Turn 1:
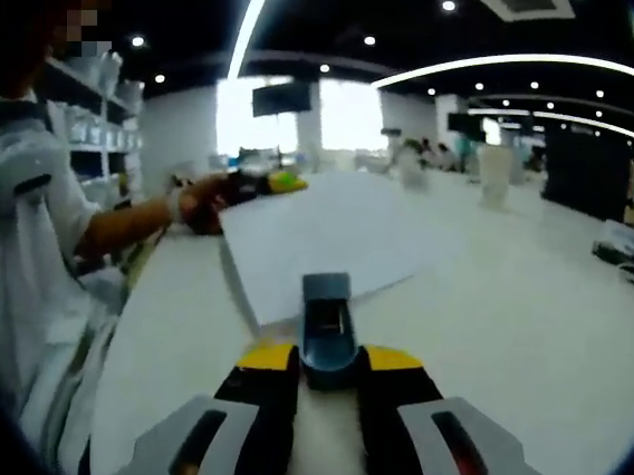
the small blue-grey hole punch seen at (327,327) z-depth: 0.11 metres
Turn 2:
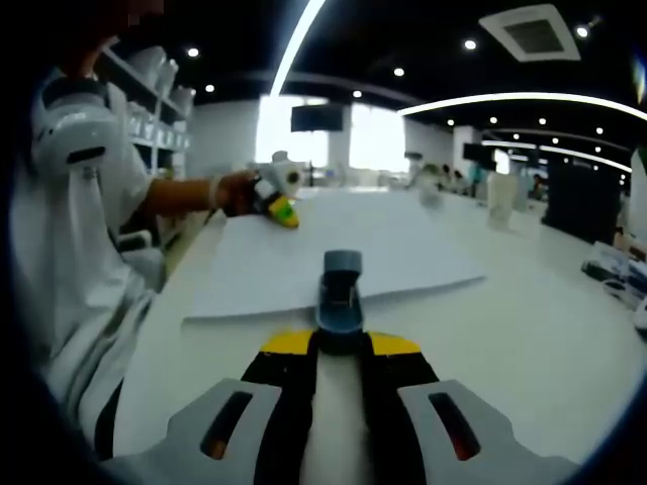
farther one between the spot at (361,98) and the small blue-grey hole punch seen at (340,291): The spot at (361,98)
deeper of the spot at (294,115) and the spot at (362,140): The spot at (362,140)
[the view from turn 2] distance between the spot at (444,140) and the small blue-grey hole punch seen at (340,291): 7.14 metres
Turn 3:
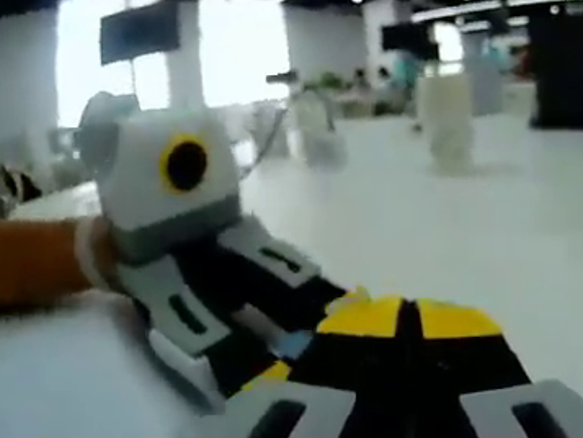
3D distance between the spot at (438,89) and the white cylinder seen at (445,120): 0.04 metres
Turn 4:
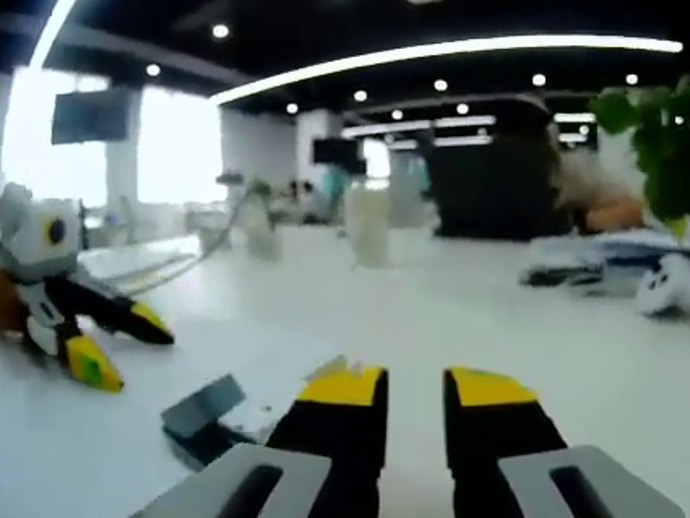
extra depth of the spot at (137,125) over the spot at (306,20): 0.76 metres
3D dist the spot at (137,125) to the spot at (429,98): 4.76 metres
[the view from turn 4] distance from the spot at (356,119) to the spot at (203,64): 2.89 metres
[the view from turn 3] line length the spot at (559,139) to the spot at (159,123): 0.61 metres
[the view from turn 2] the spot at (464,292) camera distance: 0.17 metres
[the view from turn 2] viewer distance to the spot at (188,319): 0.12 metres
